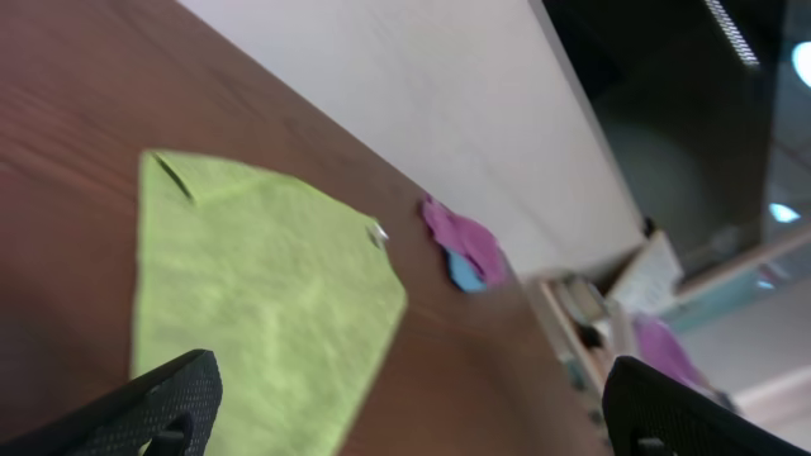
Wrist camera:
- can u tell if the cloth at 271,289 is left or right of gripper
- left
- How far must I push the gripper forward so the fingertips line up with the cloth at 271,289?
- 0.208 m
